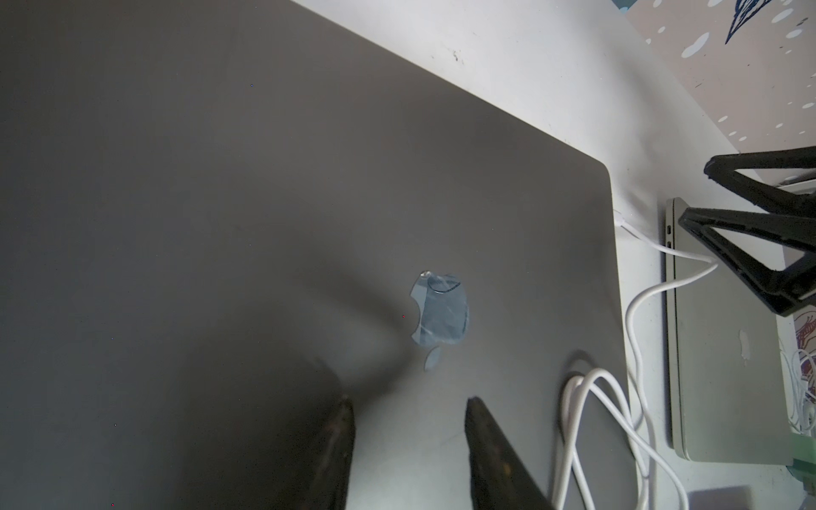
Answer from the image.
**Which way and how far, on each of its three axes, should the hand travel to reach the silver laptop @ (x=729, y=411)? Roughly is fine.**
Right: 30 cm, down: 16 cm and forward: 11 cm.

